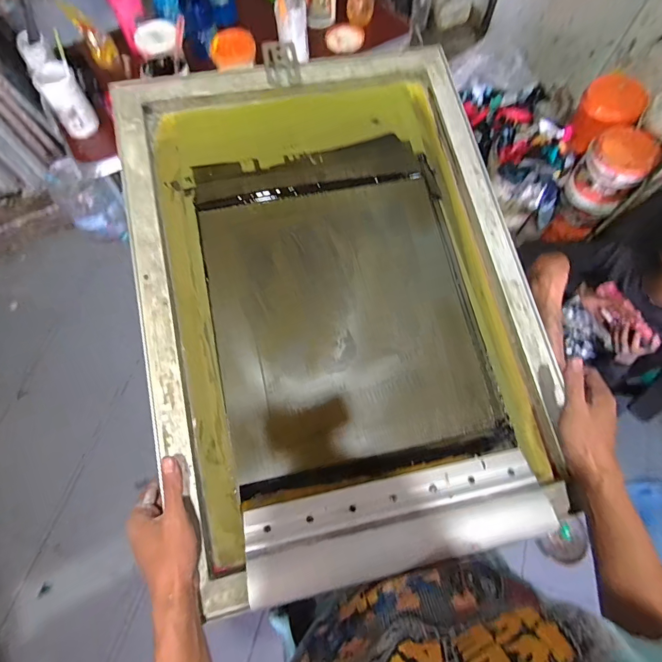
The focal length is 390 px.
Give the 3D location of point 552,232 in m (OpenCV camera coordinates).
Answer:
(0.953, -0.423, 1.669)

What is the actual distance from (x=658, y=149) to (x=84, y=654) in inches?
99.44

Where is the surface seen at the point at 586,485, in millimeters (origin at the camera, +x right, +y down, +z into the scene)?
(290, 175, 441)

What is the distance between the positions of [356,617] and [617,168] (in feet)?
5.29

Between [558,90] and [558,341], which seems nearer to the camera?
[558,341]

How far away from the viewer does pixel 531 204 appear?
5.097ft

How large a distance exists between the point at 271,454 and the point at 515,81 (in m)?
1.96

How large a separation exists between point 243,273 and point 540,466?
18.87 inches

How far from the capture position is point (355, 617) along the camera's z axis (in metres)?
0.39

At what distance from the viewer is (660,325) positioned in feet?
4.44

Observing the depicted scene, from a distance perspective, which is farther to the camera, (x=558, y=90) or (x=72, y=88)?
(x=558, y=90)

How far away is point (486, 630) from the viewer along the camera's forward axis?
27.9cm

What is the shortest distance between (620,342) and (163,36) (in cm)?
167.3

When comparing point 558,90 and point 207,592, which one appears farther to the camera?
point 558,90

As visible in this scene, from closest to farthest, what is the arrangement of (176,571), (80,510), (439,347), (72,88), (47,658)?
(176,571)
(439,347)
(72,88)
(47,658)
(80,510)

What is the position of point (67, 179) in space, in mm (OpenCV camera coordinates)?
(-1170, -673, 1720)

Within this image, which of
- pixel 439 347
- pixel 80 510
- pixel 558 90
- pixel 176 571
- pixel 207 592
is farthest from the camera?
pixel 558 90

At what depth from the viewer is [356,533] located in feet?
1.43

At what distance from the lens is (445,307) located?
1.828ft

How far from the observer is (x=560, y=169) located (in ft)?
4.98

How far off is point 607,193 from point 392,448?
147.5 centimetres

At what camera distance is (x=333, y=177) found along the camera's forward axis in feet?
1.96

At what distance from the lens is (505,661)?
241 millimetres
